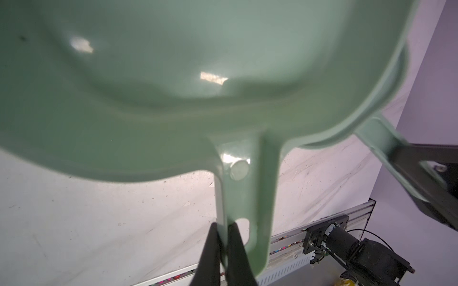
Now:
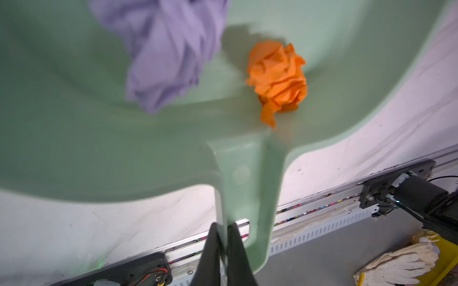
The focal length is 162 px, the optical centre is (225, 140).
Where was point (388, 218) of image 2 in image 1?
[319, 266]
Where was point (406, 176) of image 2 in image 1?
[334, 226]
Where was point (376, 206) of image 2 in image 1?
[313, 253]
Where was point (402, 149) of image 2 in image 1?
[331, 203]
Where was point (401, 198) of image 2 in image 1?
[330, 246]
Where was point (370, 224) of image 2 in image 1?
[308, 271]
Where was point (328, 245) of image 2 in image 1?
out of view
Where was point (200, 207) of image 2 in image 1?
[171, 241]
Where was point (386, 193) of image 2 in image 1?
[321, 240]
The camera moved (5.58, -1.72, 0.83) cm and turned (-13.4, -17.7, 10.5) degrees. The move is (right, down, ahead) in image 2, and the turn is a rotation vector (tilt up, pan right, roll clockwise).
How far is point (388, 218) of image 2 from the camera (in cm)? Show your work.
Same point in image 1: (319, 266)
Lens distortion: small, but non-square pixels can throw off triangulation
Estimated depth: about 43.2 cm
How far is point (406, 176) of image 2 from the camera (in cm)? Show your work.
Same point in image 1: (334, 226)
Lens distortion: small, but non-square pixels can throw off triangulation
Estimated depth: about 34.1 cm
